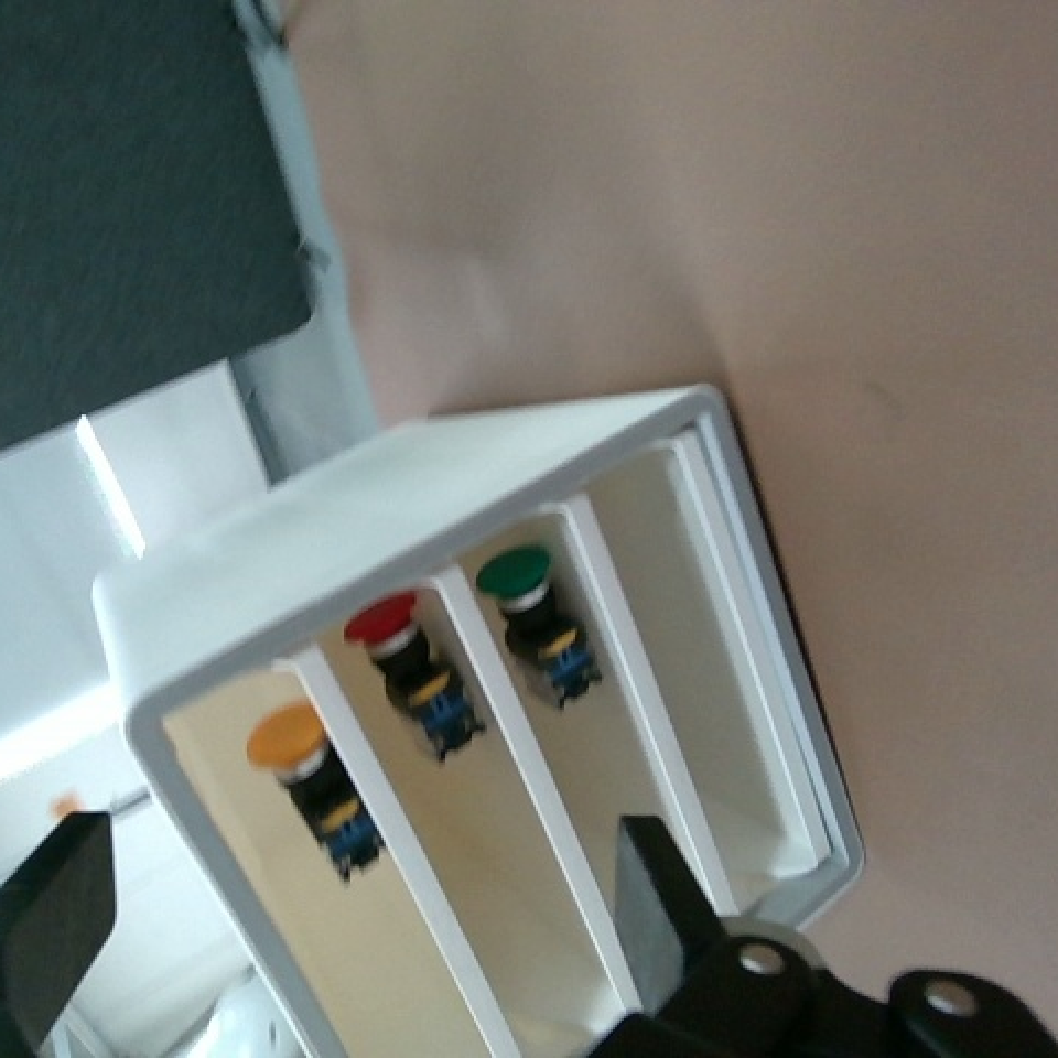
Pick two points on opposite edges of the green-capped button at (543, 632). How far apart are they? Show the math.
Actual span ≈ 8.3 cm
Edges: (505, 552), (575, 697)
Apparent span = √((575 − 505)² + (697 − 552)²) = 161 px
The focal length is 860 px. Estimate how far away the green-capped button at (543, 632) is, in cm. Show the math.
Distance = focal length × actual span ÷ apparent span = 860 × 8.3 ÷ 161 = 44.3 cm
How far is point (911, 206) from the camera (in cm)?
28.0
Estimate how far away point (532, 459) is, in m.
0.384
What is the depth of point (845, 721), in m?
0.421
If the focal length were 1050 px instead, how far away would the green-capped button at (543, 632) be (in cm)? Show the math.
Distance = focal length × actual span ÷ apparent span = 1050 × 8.3 ÷ 161 = 54.1 cm
